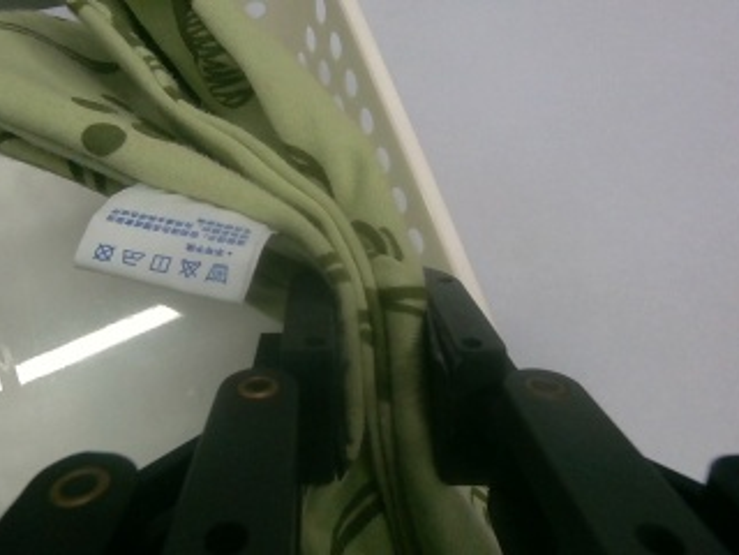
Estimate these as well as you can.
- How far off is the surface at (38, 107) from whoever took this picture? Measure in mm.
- It's about 73 mm away.
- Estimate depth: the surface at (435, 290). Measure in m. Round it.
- 0.10 m from the camera.
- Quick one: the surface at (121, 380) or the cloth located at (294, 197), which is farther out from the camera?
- It would be the surface at (121, 380).
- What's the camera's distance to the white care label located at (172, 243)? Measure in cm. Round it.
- Roughly 8 cm.
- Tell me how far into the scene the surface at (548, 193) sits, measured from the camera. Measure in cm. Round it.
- Its depth is about 26 cm.
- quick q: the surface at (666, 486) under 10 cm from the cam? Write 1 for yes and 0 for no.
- 1
